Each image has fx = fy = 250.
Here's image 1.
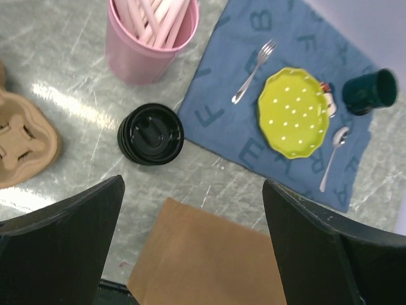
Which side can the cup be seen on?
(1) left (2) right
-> (2)
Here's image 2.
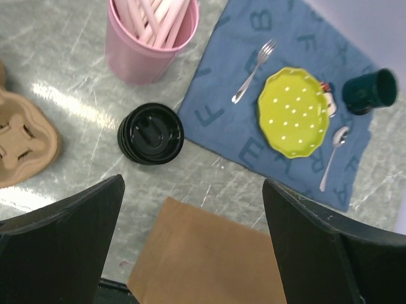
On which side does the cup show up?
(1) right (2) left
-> (1)
